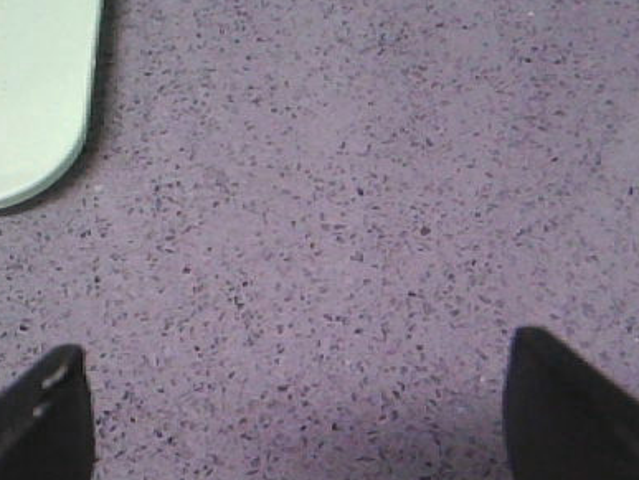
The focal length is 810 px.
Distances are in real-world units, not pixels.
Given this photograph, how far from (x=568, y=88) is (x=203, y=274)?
15.4cm

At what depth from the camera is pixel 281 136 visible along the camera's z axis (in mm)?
301

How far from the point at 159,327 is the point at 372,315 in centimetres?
7.0

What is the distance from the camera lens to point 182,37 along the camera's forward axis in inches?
12.80

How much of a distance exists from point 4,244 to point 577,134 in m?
0.21

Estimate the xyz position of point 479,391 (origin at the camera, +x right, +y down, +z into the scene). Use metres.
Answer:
(0.049, 0.046, 0.256)

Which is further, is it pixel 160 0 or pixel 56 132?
pixel 160 0

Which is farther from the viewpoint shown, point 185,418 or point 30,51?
point 30,51

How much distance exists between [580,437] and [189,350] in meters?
0.19

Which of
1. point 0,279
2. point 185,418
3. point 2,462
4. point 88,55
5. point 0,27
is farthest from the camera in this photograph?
point 0,27

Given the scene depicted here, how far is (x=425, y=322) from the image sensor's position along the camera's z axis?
26.7 cm

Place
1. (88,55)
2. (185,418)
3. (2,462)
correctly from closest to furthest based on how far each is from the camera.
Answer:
1. (2,462)
2. (185,418)
3. (88,55)

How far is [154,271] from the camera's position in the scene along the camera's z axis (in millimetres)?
277

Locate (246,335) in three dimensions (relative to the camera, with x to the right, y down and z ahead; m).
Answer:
(-0.024, 0.031, 0.266)

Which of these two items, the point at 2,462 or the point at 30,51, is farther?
the point at 30,51

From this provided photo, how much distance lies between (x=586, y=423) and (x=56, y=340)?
21.0 cm

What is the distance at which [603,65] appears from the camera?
1.031 feet

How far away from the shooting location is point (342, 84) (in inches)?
12.30

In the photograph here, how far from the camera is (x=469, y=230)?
28.2cm

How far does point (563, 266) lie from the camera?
0.28 meters

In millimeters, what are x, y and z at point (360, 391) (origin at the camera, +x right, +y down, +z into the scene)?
(13, 47, 257)

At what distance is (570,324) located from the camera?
266mm

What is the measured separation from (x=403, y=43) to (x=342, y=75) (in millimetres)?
29
